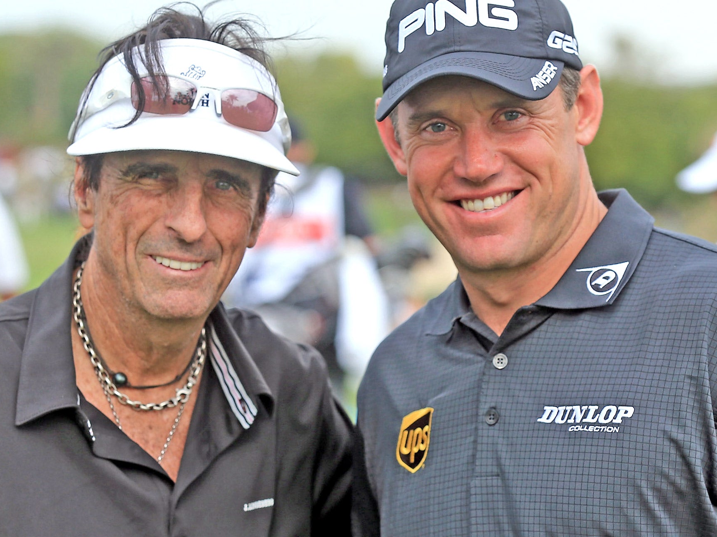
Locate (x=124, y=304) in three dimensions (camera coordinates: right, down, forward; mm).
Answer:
(-666, 103, 2635)

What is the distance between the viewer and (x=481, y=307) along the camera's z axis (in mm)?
2557

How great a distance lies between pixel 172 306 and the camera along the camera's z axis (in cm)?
258

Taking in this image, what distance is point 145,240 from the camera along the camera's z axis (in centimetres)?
259

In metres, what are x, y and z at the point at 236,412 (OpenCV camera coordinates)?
(-0.36, 0.42, 2.72)

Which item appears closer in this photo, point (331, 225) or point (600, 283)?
point (600, 283)

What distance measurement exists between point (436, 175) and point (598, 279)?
0.50 m

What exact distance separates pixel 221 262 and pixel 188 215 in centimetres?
19

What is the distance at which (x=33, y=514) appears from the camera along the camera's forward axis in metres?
2.30

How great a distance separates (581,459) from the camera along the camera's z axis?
2.17m

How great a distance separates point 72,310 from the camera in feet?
8.83

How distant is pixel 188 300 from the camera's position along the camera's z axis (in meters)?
2.60

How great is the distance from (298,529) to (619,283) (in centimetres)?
121

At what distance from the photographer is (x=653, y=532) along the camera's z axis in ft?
6.81

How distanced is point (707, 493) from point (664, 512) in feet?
0.34

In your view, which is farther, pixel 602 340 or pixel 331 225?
pixel 331 225

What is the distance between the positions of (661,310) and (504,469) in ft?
1.78

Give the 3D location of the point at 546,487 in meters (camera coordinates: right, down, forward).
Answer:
(0.44, 0.52, 2.18)

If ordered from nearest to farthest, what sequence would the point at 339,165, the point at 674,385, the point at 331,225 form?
the point at 674,385, the point at 331,225, the point at 339,165

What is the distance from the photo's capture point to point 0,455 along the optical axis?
231 cm

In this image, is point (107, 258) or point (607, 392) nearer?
point (607, 392)

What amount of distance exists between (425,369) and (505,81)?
0.83 m

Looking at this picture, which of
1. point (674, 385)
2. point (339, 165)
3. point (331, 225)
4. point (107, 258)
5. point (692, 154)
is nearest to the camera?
point (674, 385)
